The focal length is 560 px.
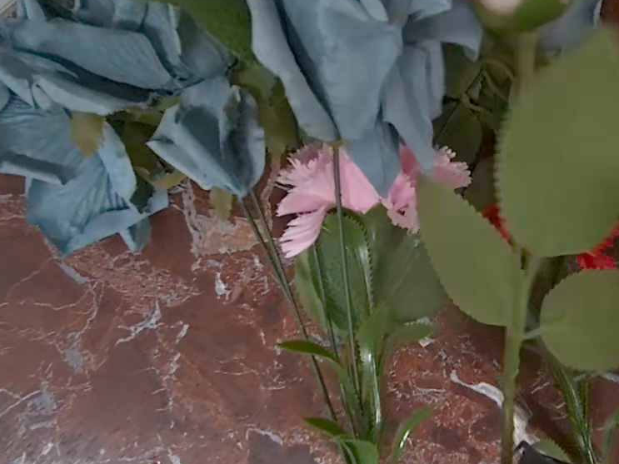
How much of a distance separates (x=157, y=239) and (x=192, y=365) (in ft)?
0.181

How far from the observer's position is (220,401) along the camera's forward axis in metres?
0.271

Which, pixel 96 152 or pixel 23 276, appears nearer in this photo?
pixel 96 152

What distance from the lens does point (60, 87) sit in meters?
0.199

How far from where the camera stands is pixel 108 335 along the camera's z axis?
0.896ft

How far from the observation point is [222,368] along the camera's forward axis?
10.71 inches

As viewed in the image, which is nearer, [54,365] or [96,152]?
[96,152]

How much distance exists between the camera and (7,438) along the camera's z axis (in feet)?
0.883

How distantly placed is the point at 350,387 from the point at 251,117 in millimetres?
105

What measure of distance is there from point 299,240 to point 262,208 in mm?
42

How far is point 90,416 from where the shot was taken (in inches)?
10.63

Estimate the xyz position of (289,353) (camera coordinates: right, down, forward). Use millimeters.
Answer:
(-6, 52, 273)

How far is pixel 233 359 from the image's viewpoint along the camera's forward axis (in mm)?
272

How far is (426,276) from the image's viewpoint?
0.743 ft

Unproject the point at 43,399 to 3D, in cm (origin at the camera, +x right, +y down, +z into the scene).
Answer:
(-10.6, 6.5, 27.1)

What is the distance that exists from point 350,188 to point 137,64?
7.9cm

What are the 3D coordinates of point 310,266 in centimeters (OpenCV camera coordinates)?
(0.3, 1.3, 24.3)

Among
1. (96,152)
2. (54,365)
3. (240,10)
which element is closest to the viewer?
(240,10)

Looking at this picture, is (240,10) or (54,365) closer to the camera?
(240,10)

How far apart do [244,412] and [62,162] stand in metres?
0.124

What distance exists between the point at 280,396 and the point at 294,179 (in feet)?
0.346

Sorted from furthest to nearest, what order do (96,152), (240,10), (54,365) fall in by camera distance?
(54,365)
(96,152)
(240,10)

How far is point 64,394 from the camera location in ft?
0.888
